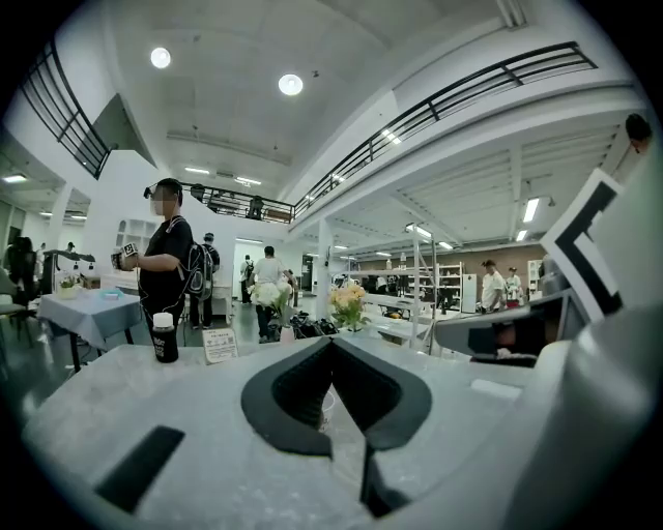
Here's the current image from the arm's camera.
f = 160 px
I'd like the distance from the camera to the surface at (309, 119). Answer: 367.5 centimetres.
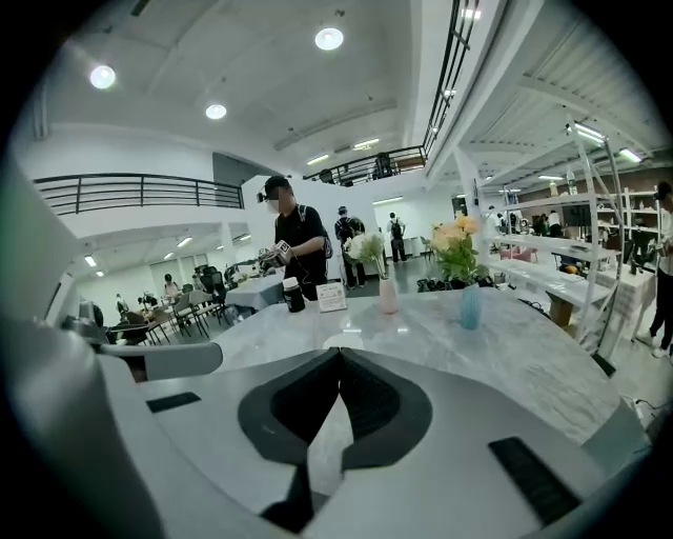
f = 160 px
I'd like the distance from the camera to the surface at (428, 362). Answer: 28.8 centimetres.
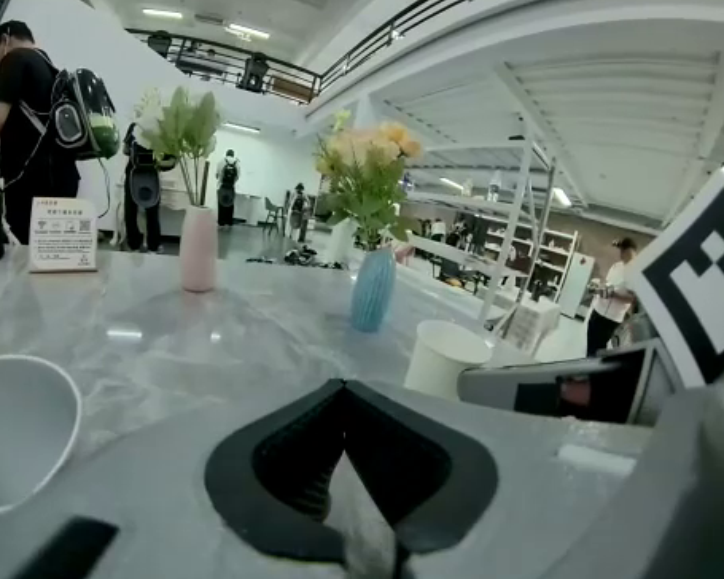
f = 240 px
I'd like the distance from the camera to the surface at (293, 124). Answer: 395.3 centimetres.
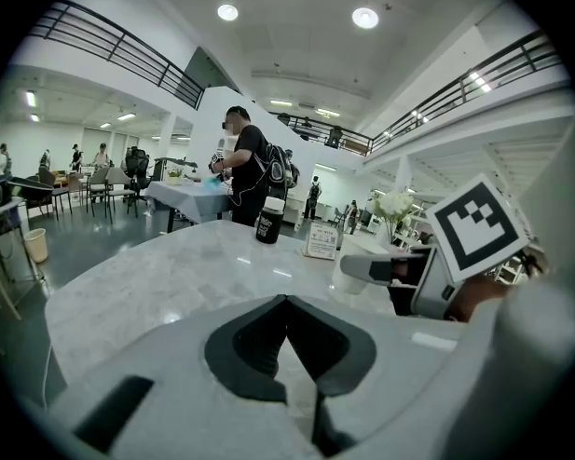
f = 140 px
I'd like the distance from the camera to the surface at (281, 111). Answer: 475.2 centimetres.
